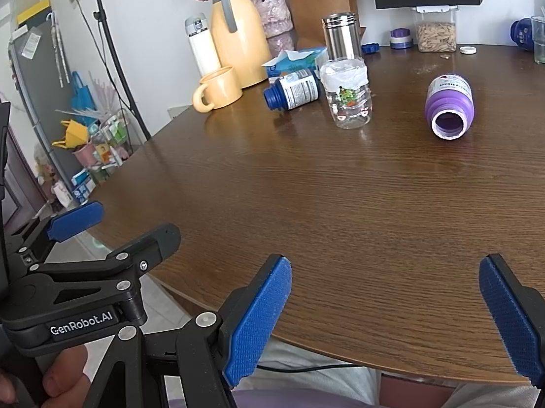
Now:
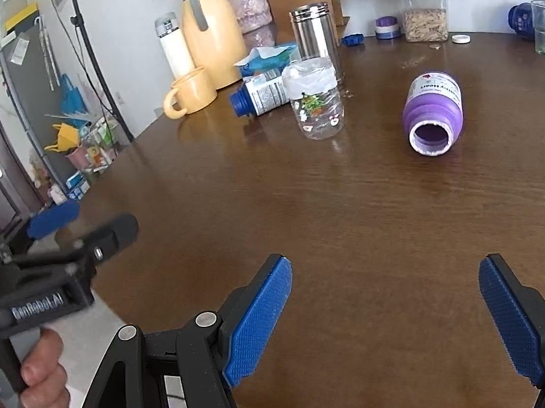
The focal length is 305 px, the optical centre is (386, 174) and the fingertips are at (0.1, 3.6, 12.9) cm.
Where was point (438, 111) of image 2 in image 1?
[455, 103]
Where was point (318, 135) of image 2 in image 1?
[349, 124]
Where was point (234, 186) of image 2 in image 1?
[261, 175]
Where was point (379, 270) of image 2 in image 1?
[410, 223]
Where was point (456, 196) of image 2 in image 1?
[470, 170]
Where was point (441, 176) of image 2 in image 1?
[457, 156]
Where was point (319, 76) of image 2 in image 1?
[354, 73]
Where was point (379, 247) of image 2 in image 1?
[408, 207]
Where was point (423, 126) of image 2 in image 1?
[443, 114]
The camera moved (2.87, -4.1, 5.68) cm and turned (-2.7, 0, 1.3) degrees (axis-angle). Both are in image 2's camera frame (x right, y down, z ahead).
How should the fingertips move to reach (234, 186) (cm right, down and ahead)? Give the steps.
Same point in image 1: (261, 175)
Lens distortion: too large to triangulate
Estimated depth ≈ 32.8 cm
Right of the camera ≈ -18.0 cm
Down from the camera ≈ 1.4 cm
Offset = (right, down, depth) - fingertips = (-18.0, 1.4, 32.8) - (0.1, 3.6, 12.9) = (-18.1, -2.2, 19.9) cm
Between the fingers? no
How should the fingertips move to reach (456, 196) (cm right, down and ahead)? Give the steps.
Same point in image 1: (470, 170)
Lens distortion: small
With the camera's turn undone = (470, 170) rotated by (2.7, 0, -1.3) degrees = (470, 154)
Disparity in y = 154 - 196 = -42 px
Pixels from centre = 154 - 174 = -20 px
Depth = (focal length · move down - pixels from centre · move ahead) / disparity = (305 · (-4.1) - (-20) · 5.68) / (-42) = (-1250.5 - (-113.6)) / (-42) = -1136.9 / (-42) = 27.1 cm
Right of the camera = (x - centre x) · depth / focal length = (456 - 386) · 27.1 / 305 = 6.2 cm
Down from the camera = (y - centre y) · depth / focal length = (196 - 174) · 27.1 / 305 = 2.0 cm
Offset = (right, down, depth) - fingertips = (6.2, 2.0, 27.1) - (0.1, 3.6, 12.9) = (6.1, -1.6, 14.2) cm
Between the fingers? no
